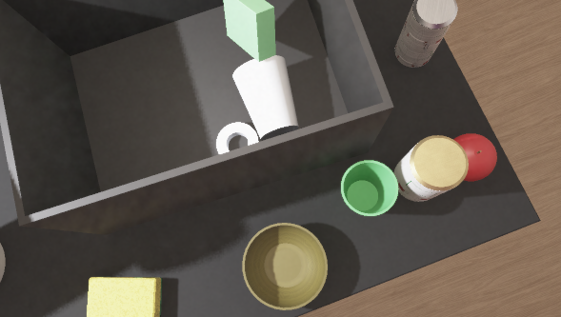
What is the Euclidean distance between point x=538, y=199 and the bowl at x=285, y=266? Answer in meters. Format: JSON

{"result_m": 1.096}

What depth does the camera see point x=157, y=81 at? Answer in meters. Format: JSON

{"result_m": 0.743}

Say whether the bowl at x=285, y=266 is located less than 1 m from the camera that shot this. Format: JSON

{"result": true}

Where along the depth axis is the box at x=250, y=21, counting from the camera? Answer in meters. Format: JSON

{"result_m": 0.617}

